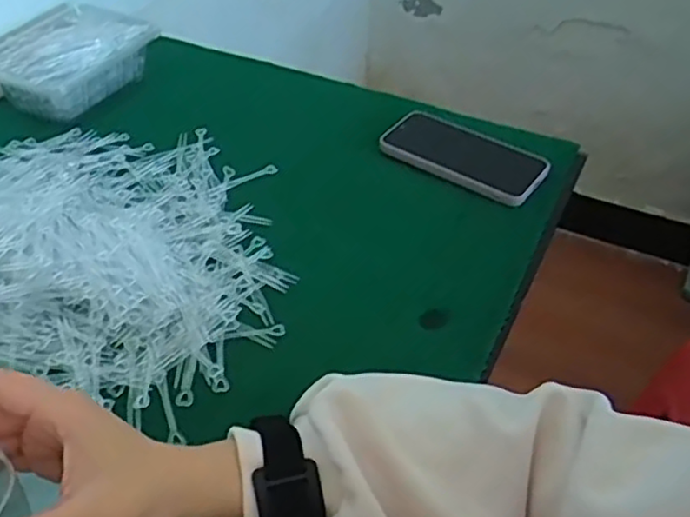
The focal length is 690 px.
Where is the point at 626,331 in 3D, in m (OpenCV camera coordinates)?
(0.662, 0.173, 1.662)

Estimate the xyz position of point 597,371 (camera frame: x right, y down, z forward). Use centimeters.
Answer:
(60.7, 27.3, 168.8)

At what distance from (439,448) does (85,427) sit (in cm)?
19.2

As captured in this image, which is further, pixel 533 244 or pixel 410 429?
pixel 533 244

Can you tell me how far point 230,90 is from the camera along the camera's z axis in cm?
77.9

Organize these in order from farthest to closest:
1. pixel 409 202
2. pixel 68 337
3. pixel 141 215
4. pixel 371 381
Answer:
pixel 409 202, pixel 141 215, pixel 68 337, pixel 371 381

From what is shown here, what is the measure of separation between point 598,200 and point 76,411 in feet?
5.016

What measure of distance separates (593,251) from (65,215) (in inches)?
53.60

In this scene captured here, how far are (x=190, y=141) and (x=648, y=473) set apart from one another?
53.6cm

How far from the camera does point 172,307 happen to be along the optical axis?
1.710 ft

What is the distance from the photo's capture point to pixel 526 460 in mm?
384

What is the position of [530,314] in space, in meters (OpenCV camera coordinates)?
(0.446, 0.135, 1.689)

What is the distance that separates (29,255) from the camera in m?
0.540

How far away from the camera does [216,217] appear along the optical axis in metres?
0.617

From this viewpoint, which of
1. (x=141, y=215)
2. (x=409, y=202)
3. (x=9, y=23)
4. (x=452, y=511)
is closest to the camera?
(x=452, y=511)

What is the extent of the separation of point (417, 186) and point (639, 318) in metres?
1.181

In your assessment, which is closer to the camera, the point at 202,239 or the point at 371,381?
the point at 371,381

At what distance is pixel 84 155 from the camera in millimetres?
681

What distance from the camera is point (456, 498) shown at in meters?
0.377

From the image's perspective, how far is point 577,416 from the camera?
0.399 meters

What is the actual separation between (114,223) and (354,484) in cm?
33.3

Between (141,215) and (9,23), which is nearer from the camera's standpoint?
(141,215)

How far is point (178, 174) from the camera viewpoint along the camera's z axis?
67.2 centimetres
